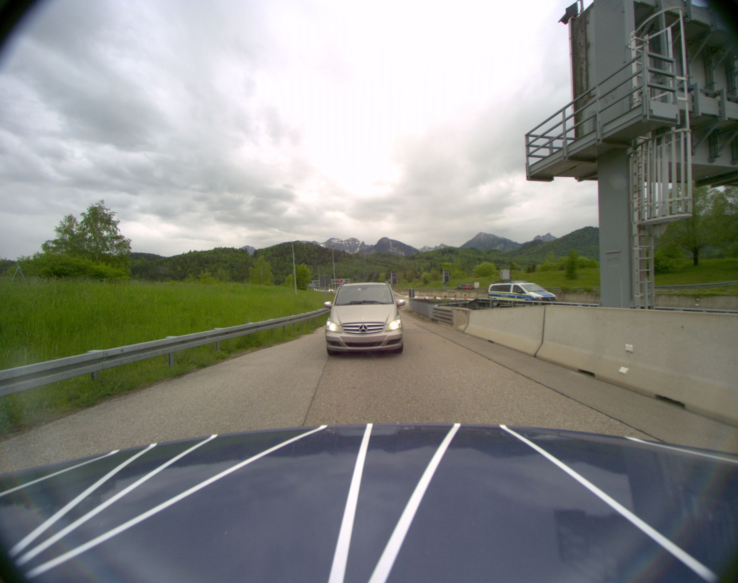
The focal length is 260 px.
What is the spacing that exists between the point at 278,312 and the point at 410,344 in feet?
31.7

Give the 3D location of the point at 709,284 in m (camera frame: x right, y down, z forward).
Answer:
(32.11, -0.96, 24.54)

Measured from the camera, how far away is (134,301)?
9.50 m

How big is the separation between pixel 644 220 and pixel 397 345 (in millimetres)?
6377

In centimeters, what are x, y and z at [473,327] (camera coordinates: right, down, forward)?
(347, 112, 871)

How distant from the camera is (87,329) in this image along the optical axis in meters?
6.65

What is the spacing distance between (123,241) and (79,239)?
153 inches

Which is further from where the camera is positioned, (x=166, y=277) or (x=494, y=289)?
(x=166, y=277)

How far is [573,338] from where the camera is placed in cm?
485

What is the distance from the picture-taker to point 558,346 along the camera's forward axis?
517 cm

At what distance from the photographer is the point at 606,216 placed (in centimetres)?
660

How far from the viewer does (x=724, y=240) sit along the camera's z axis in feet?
96.2

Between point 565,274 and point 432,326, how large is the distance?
5310cm

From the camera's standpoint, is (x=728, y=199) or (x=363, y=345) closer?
(x=363, y=345)

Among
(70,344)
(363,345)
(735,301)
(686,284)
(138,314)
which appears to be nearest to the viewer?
(363,345)

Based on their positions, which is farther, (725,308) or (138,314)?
(725,308)

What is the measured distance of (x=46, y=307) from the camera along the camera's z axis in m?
6.92

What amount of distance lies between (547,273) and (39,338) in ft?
226

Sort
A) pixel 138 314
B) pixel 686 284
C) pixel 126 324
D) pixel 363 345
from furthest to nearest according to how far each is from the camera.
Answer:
pixel 686 284 > pixel 138 314 > pixel 126 324 > pixel 363 345

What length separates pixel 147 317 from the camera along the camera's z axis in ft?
27.4

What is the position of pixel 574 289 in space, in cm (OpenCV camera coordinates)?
(1775, -42, 2260)

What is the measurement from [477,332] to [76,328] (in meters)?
11.0

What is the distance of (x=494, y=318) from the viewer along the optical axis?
7515 mm
